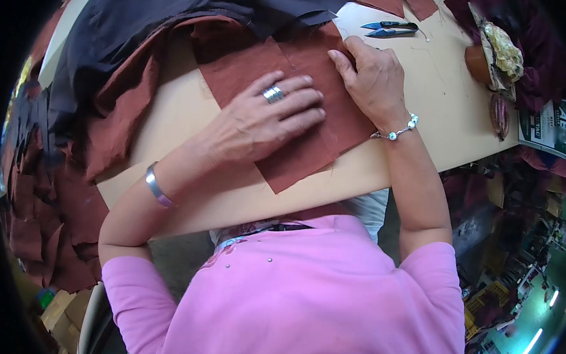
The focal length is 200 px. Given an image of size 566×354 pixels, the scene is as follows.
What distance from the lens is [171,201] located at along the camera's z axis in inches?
7.35

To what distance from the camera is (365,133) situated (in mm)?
225

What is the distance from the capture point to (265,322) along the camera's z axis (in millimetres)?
142

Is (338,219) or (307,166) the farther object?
(338,219)

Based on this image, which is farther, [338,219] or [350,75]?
[338,219]

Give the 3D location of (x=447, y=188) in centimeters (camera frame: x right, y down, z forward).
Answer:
(65.6, 3.7, 57.6)

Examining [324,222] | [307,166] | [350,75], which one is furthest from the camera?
[324,222]

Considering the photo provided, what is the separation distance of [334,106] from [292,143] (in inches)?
2.70

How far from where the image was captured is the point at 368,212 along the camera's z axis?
37.4 cm

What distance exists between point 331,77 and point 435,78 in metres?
0.178

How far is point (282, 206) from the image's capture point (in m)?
0.244

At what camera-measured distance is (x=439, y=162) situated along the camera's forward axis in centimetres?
22.9

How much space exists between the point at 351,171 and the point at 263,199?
116 millimetres

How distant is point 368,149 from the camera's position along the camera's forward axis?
23.0cm

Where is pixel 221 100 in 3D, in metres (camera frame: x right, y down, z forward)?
(-0.074, -0.091, 0.212)

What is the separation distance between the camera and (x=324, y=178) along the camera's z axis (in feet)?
0.777

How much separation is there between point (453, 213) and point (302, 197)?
79.0 centimetres

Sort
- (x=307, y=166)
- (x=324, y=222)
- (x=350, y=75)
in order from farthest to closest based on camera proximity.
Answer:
(x=324, y=222) > (x=307, y=166) > (x=350, y=75)

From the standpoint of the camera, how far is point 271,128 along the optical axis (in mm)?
181

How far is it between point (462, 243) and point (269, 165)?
202.5cm

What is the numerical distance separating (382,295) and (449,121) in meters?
0.276

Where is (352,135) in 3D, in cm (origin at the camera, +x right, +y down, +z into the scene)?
(8.4, -5.1, 22.4)

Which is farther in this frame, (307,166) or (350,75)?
(307,166)
